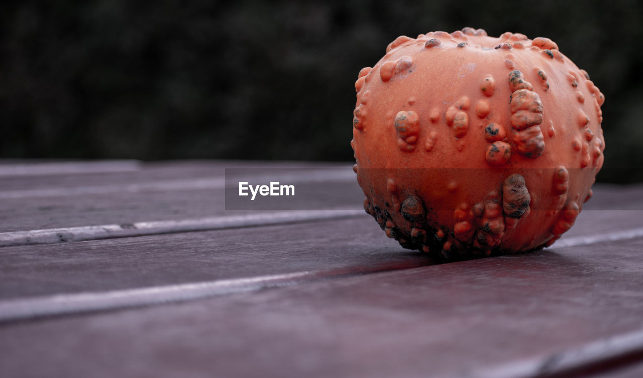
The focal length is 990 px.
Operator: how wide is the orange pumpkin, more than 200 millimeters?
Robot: no
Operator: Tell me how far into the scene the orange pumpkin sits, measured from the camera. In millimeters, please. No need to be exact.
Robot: 503 millimeters
